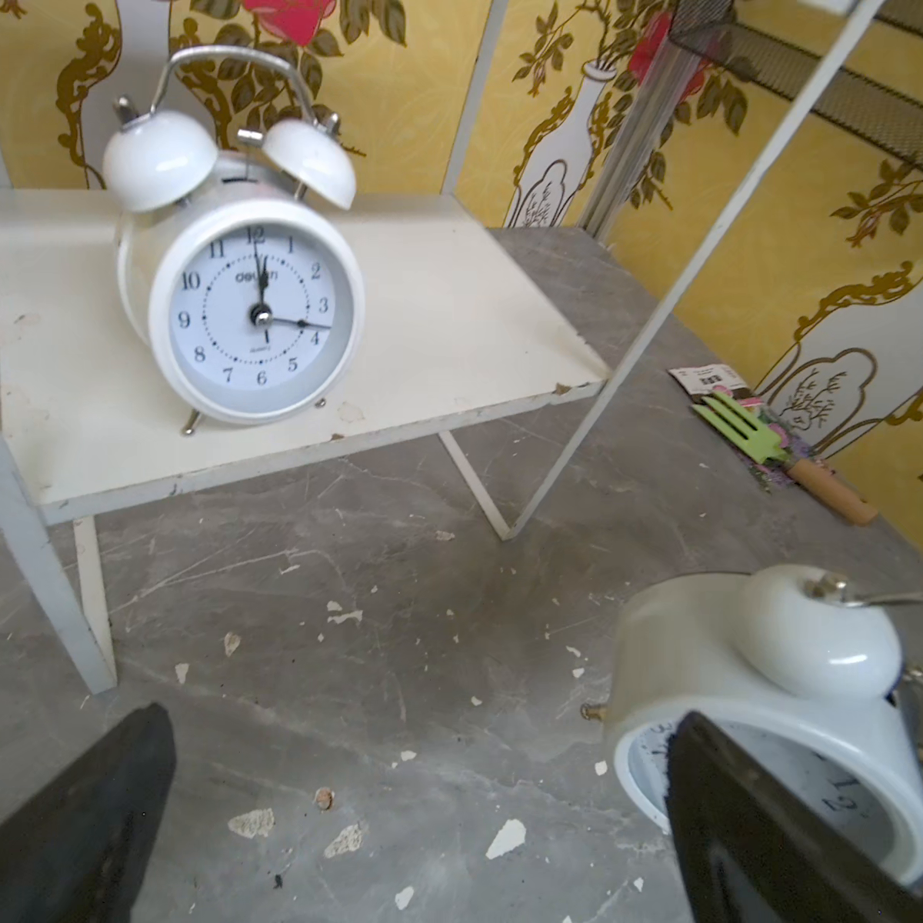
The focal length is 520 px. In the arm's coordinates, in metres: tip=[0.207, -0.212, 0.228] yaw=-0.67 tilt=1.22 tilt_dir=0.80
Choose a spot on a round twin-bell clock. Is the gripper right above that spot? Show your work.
Round twin-bell clock: pixel (236, 271)
Spot straight below the gripper: (294, 872)
Offset right in the picture ≈ -0.058 m
Offset up in the picture ≈ 0.128 m
Picture right, in the arm's axes = (cos(yaw), sin(yaw)) = (cos(-0.67), sin(-0.67)) = (0.784, -0.621)
Picture up, in the arm's axes = (-sin(yaw), cos(yaw)) = (0.621, 0.784)
Move = offset right * picture right + offset up * picture up = -0.058 * (0.784, -0.621) + 0.128 * (0.621, 0.784) = (0.034, 0.136) m
New position = tip + move = (0.207, -0.212) + (0.034, 0.136) = (0.241, -0.076) m
Distance to move = sqrt(0.034^2 + 0.136^2) = 0.140 m
Lined up (within 0.02 m)? 0.140 >= 0.02, so no
